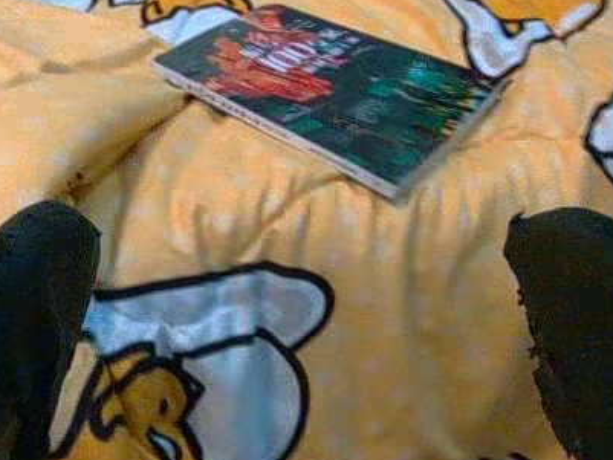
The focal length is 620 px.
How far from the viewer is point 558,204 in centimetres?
37.2

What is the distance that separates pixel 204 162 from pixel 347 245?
92 mm

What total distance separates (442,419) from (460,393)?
19mm

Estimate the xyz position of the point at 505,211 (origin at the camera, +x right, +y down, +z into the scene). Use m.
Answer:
(0.113, -0.011, 0.366)

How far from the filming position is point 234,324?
32.6 centimetres

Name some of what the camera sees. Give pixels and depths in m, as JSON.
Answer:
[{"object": "book", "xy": [330, 92], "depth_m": 0.403}]

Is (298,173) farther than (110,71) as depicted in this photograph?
No

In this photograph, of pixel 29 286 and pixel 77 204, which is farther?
pixel 77 204

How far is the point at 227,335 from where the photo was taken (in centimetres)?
32.5

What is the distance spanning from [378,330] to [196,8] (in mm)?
314

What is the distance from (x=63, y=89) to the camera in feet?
1.074

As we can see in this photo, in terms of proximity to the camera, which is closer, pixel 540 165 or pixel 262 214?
pixel 262 214

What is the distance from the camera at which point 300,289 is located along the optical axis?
13.23 inches

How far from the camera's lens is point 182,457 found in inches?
12.54

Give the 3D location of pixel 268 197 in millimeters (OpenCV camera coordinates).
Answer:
(-21, -17, 332)

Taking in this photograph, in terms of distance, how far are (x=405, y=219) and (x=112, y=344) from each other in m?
0.168

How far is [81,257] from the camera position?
9.3 centimetres

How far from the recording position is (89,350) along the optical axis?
27.9 cm
